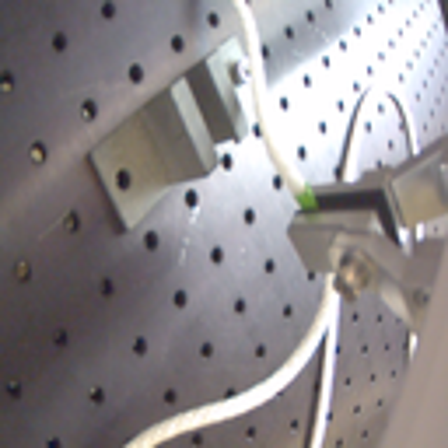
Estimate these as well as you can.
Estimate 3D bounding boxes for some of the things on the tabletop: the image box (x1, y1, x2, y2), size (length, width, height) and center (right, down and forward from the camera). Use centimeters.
- metal bracket: [91, 80, 217, 231], [3.4, 2.8, 2.9], [-2.8, -1.8, 13.8] cm

